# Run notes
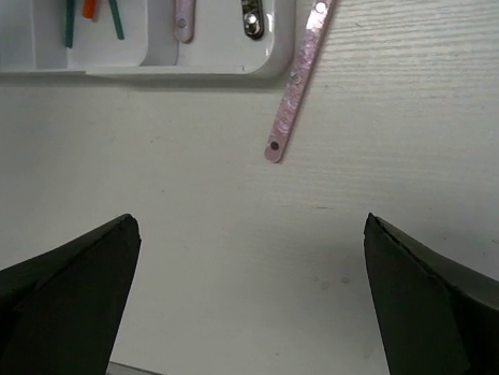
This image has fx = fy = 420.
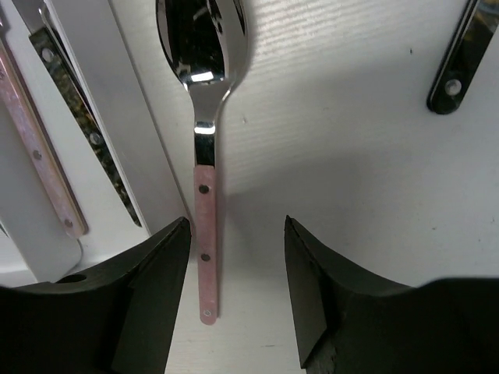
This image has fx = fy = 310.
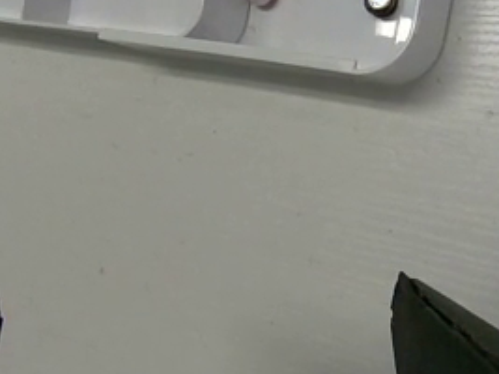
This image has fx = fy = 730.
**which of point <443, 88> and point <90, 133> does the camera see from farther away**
point <90, 133>

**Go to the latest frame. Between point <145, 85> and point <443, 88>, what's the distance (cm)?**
14.1 cm

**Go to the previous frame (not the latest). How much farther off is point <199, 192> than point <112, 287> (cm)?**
10.4 cm

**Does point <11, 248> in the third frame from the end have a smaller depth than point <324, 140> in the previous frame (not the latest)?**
nope

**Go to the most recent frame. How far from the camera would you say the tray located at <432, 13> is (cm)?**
27.1 cm

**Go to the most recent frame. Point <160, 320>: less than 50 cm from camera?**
yep

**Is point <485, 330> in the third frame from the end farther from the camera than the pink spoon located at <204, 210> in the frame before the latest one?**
nope

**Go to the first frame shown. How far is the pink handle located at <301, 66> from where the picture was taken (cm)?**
26.8 cm

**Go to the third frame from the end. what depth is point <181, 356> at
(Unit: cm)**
35.1 cm

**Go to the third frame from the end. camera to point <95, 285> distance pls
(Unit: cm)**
11.6 cm

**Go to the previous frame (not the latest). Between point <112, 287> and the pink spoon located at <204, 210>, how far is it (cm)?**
11.0 cm

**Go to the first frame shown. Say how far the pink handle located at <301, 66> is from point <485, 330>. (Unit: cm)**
22.5 cm

